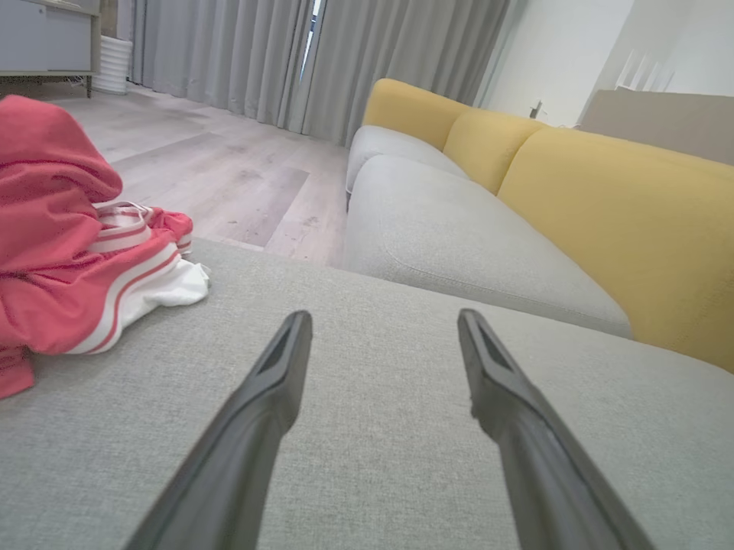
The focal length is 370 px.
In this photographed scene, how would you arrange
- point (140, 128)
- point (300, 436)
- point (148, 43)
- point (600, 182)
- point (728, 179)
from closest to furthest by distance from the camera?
1. point (300, 436)
2. point (728, 179)
3. point (600, 182)
4. point (140, 128)
5. point (148, 43)

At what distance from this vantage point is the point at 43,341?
20.6 cm

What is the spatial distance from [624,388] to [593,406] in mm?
77

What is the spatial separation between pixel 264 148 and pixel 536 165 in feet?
5.89

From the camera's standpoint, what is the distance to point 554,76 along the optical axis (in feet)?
6.69

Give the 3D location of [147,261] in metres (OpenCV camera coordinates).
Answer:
(-0.157, -0.009, 0.274)

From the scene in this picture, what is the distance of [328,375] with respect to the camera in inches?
10.73

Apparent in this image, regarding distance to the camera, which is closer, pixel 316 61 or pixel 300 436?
pixel 300 436

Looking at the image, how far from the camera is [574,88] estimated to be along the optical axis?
1.81m

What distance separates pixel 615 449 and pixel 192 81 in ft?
12.81

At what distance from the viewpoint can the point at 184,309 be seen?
29.9cm

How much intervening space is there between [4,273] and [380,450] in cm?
24.0

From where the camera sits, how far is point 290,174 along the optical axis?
217.6cm

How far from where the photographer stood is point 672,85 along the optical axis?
1.55m

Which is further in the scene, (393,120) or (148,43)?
(148,43)

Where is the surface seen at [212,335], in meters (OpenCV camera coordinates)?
(-0.115, 0.045, 0.280)

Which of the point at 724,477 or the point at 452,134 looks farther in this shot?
the point at 452,134

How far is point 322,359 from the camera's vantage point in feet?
0.94

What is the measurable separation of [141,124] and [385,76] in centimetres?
202.5

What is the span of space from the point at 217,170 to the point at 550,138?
1.48 metres

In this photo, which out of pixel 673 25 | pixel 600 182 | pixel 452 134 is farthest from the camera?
pixel 452 134

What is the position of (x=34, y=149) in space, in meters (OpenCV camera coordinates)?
(-0.192, -0.073, 0.219)

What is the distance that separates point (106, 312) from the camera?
0.23 m
